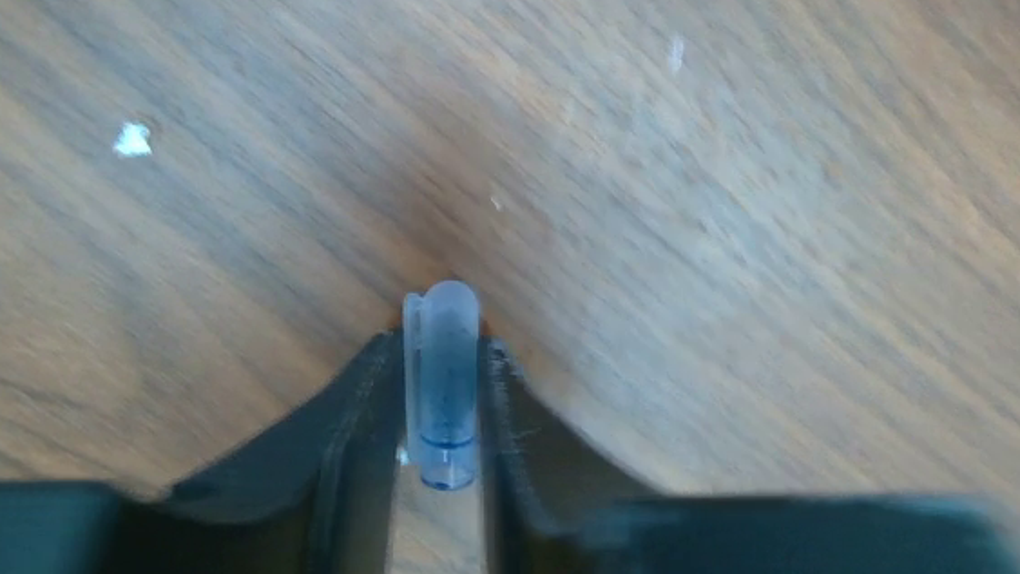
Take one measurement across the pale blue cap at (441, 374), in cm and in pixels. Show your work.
True size ≈ 4.3 cm
Opposite edges: (441, 283), (441, 489)
Size in the image = 489 - 283 = 206 px
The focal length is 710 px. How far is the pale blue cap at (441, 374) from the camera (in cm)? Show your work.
Depth = focal length * true size / size in the image = 710 * 4.3 / 206 = 14.8 cm
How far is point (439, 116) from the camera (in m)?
0.138
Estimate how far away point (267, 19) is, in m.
0.133
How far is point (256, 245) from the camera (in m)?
0.143
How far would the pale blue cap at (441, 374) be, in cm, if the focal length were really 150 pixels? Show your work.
Depth = focal length * true size / size in the image = 150 * 4.3 / 206 = 3.1 cm
